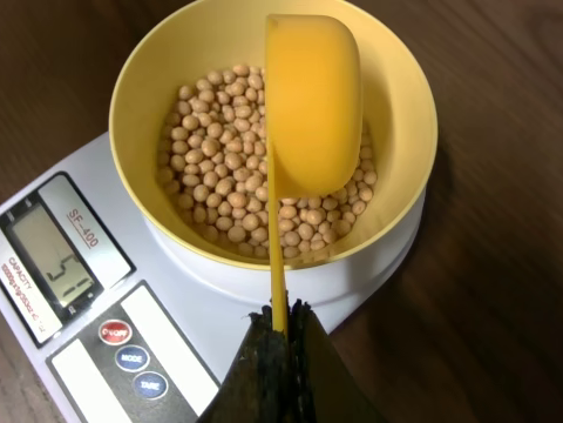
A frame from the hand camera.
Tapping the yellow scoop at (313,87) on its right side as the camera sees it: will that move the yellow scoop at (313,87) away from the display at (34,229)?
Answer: No.
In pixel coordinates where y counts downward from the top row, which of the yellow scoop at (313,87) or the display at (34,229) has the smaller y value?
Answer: The yellow scoop.
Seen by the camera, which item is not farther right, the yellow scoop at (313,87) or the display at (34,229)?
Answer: The display.
